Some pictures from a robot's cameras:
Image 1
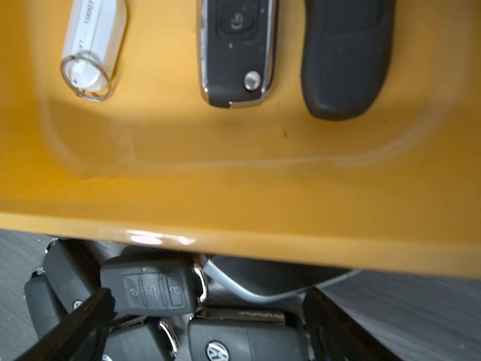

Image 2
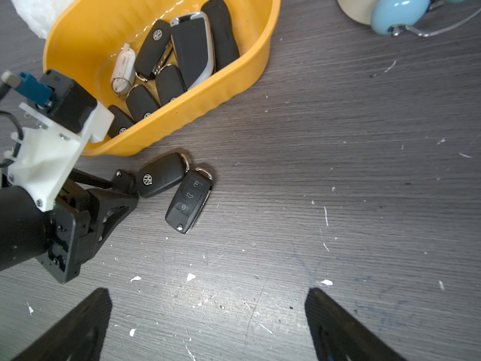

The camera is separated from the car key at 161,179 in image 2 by 0.220 m.
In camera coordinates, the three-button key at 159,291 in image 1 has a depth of 0.110 m.
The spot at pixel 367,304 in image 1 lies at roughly 0.108 m from the camera.
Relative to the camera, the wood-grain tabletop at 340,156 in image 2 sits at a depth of 0.201 m.
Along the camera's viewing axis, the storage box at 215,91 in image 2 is 0.181 m out.
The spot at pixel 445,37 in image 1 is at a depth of 0.088 m.
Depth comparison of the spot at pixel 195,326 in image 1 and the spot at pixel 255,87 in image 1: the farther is the spot at pixel 195,326 in image 1.
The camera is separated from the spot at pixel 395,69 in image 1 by 0.090 m.
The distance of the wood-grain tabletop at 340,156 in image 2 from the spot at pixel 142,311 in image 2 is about 0.276 m.
